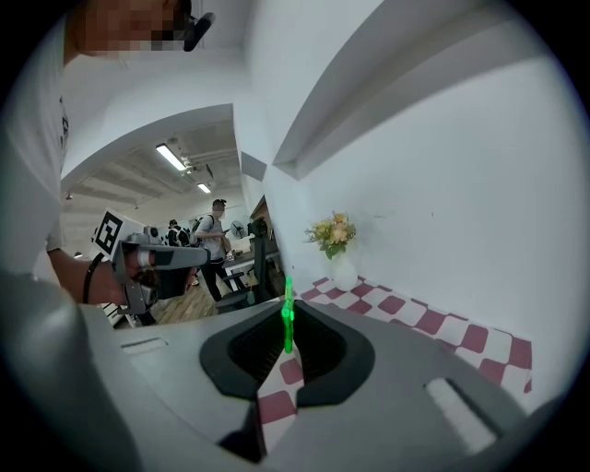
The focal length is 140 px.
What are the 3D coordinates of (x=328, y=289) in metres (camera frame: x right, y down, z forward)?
(0.152, 0.251, 0.600)

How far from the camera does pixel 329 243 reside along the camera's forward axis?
49.4 centimetres

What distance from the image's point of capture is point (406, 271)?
0.387m

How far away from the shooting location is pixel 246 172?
1.171 metres

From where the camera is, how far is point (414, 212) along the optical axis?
324 mm

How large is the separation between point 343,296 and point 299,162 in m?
0.823

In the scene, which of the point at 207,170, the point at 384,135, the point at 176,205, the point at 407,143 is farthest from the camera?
the point at 176,205

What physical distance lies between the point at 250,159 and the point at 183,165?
9.729ft

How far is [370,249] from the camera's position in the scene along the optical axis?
0.525 metres

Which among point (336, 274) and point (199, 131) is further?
point (199, 131)

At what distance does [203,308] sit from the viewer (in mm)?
1961

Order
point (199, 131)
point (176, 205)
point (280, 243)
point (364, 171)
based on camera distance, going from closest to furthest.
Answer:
1. point (364, 171)
2. point (280, 243)
3. point (199, 131)
4. point (176, 205)

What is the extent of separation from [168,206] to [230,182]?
274.0cm

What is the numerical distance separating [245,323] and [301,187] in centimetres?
95.2

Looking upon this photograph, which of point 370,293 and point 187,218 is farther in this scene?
point 187,218

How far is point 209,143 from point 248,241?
100.06 inches

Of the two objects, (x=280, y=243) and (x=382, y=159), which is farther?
(x=280, y=243)

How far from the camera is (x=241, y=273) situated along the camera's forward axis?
4.856 feet

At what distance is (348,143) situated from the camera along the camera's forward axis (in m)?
0.467

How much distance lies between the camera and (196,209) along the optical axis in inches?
185.87

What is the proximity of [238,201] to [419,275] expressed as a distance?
19.038 feet

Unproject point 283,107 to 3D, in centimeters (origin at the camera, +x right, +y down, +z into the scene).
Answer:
(-5.2, -56.6, 49.8)

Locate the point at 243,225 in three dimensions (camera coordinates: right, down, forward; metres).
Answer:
(-2.192, -0.358, 5.749)
